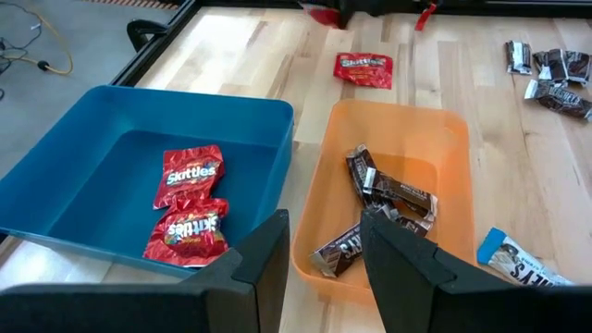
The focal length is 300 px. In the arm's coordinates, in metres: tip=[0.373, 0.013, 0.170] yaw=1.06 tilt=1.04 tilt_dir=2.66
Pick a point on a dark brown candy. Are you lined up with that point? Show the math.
Dark brown candy: pixel (553, 97)
Where the gripper would land if lowered straight down: (325, 327)
Offset right in the picture ≈ 0.290 m
Offset up in the picture ≈ 0.239 m
Picture right, in the arm's axes = (cos(yaw), sin(yaw)) = (cos(1.06), sin(1.06)) = (0.489, 0.872)
Picture up, in the arm's axes = (-sin(yaw), cos(yaw)) = (-0.872, 0.489)
Move = offset right * picture right + offset up * picture up = 0.290 * (0.489, 0.872) + 0.239 * (-0.872, 0.489) = (-0.067, 0.370) m
Goal = tip + move = (0.373, 0.013) + (-0.067, 0.370) = (0.306, 0.383) m
Distance to move = sqrt((-0.067)^2 + 0.370^2) = 0.376 m
Lined up (within 0.02 m)? 0.376 >= 0.02, so no
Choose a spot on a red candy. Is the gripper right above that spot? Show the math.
Red candy: pixel (364, 68)
Where the gripper would land if lowered straight down: (325, 327)
Offset right in the picture ≈ 0.077 m
Offset up in the picture ≈ 0.330 m
Picture right, in the arm's axes = (cos(yaw), sin(yaw)) = (cos(1.06), sin(1.06)) = (0.489, 0.872)
Picture up, in the arm's axes = (-sin(yaw), cos(yaw)) = (-0.872, 0.489)
Move = offset right * picture right + offset up * picture up = 0.077 * (0.489, 0.872) + 0.330 * (-0.872, 0.489) = (-0.250, 0.229) m
Goal = tip + move = (0.373, 0.013) + (-0.250, 0.229) = (0.123, 0.242) m
Distance to move = sqrt((-0.250)^2 + 0.229^2) = 0.339 m
Lined up (within 0.02 m)? 0.339 >= 0.02, so no
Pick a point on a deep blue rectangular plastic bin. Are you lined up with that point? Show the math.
Deep blue rectangular plastic bin: pixel (79, 188)
Where the gripper would land if lowered straight down: (325, 327)
Offset right in the picture ≈ -0.276 m
Offset up in the picture ≈ 0.148 m
Picture right, in the arm's axes = (cos(yaw), sin(yaw)) = (cos(1.06), sin(1.06)) = (0.489, 0.872)
Picture up, in the arm's axes = (-sin(yaw), cos(yaw)) = (-0.872, 0.489)
Move = offset right * picture right + offset up * picture up = -0.276 * (0.489, 0.872) + 0.148 * (-0.872, 0.489) = (-0.264, -0.168) m
Goal = tip + move = (0.373, 0.013) + (-0.264, -0.168) = (0.109, -0.155) m
Distance to move = sqrt((-0.264)^2 + (-0.168)^2) = 0.313 m
Lined up (within 0.02 m)? 0.313 >= 0.02, so no
